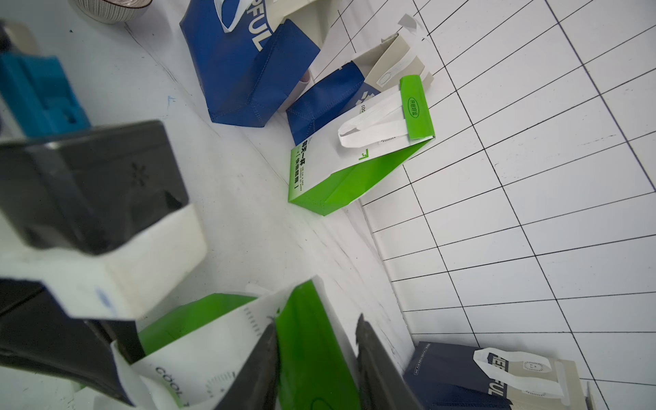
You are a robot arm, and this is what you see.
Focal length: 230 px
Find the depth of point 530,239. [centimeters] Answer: Roughly 44.3 cm
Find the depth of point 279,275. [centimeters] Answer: Roughly 38.9 cm
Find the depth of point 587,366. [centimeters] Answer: Roughly 41.4 cm
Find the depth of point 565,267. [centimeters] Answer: Roughly 41.8 cm
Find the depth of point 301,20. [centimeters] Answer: Roughly 29.8 cm
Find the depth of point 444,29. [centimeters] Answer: Roughly 49.0 cm
